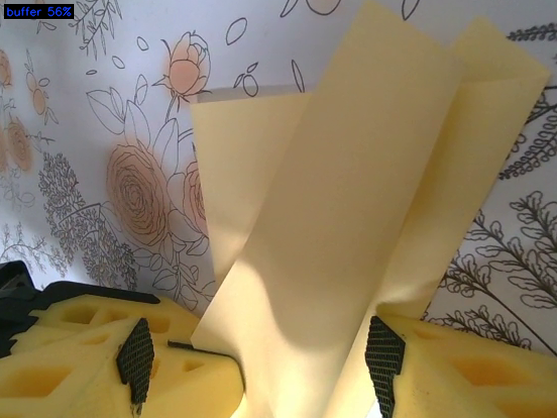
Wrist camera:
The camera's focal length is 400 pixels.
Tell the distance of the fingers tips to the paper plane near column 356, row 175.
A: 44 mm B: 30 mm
A: 44 mm
